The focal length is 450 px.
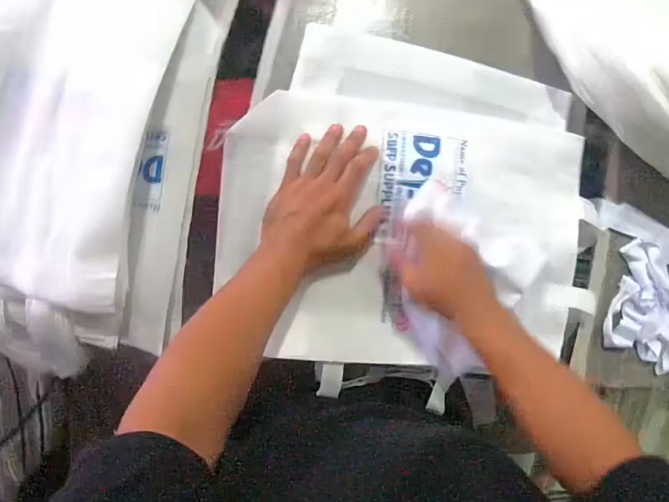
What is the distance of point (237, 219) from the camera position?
1.590 feet

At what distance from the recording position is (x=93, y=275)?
16.46 inches

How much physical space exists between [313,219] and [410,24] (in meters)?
0.255

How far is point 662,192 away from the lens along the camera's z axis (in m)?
0.503

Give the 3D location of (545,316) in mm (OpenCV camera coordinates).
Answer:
(251, 77, 492)

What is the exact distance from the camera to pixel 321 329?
48.9 centimetres

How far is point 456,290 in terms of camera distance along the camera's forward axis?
400mm

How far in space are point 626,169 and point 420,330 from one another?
0.355 meters

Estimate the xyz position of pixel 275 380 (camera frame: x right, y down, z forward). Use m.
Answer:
(-0.077, 0.160, 0.545)

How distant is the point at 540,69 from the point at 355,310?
38.5 cm

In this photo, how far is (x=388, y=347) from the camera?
0.500m

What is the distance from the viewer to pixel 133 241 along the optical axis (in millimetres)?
484

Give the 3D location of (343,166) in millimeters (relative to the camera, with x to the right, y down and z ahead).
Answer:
(9, -90, 473)

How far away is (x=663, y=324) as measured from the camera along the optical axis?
50.3 cm

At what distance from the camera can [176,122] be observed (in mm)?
469

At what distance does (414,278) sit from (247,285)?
0.157 m
